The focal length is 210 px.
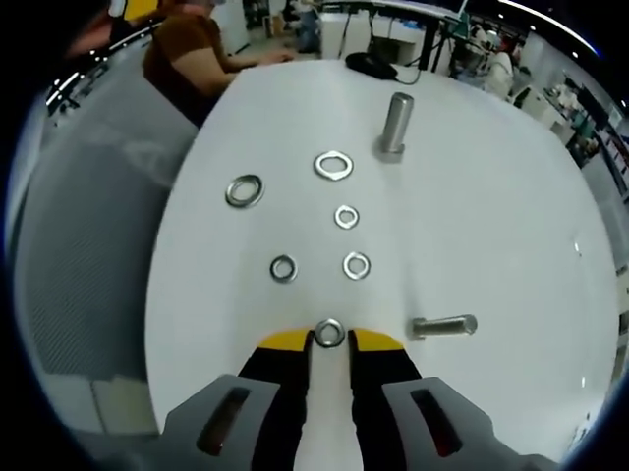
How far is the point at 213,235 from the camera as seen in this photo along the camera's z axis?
0.501 ft

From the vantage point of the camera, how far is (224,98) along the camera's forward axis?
0.854 ft

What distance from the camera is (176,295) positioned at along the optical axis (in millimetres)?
131

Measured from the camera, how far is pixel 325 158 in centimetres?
18.4

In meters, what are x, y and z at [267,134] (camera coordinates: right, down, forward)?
(-0.059, -0.115, 0.204)

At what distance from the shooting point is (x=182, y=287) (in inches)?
5.29

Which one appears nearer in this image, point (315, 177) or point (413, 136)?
point (315, 177)

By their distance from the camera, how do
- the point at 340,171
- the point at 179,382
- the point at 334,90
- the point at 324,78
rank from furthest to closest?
the point at 324,78 → the point at 334,90 → the point at 340,171 → the point at 179,382

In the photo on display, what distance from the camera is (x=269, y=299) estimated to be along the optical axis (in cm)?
13.2

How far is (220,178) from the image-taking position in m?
0.178

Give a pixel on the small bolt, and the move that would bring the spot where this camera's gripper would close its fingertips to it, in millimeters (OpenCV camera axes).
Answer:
[444,327], offset (55, -19, -44)

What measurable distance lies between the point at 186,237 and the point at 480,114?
491 mm

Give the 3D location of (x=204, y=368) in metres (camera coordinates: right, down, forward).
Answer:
(-0.082, 0.091, 0.109)

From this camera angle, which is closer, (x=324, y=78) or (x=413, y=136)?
(x=413, y=136)

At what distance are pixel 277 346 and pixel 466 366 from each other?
0.136 meters

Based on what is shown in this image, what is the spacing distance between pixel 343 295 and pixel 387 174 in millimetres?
115

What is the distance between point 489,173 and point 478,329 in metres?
0.186

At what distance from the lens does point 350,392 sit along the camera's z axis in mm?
105
